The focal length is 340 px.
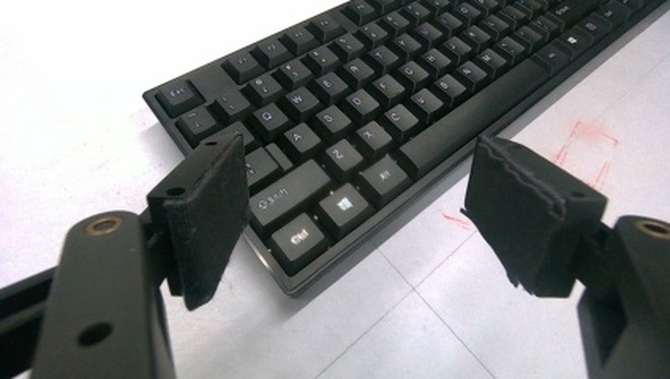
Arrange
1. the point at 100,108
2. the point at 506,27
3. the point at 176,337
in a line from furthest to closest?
1. the point at 506,27
2. the point at 100,108
3. the point at 176,337

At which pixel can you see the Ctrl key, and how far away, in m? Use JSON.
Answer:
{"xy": [299, 237], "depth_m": 0.136}

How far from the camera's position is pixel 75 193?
0.159 m

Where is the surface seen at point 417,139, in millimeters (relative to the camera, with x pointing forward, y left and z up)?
(165, -41, 24)

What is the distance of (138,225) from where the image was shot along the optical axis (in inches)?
2.90

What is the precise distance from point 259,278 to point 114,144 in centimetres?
10.6

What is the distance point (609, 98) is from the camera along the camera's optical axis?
21.5 cm

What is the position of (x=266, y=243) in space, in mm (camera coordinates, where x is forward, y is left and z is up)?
(137, 27, -22)

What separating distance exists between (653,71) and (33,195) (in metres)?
0.373

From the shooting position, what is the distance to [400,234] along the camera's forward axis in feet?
0.518

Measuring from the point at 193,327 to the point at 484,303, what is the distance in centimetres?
11.8

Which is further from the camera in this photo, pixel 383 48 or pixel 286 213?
pixel 383 48

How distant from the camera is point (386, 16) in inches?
8.34

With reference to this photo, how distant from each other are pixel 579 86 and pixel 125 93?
27.9cm

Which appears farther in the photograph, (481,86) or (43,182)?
(481,86)

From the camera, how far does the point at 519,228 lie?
0.084 m

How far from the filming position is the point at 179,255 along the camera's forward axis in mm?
77

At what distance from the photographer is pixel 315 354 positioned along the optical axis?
0.424ft
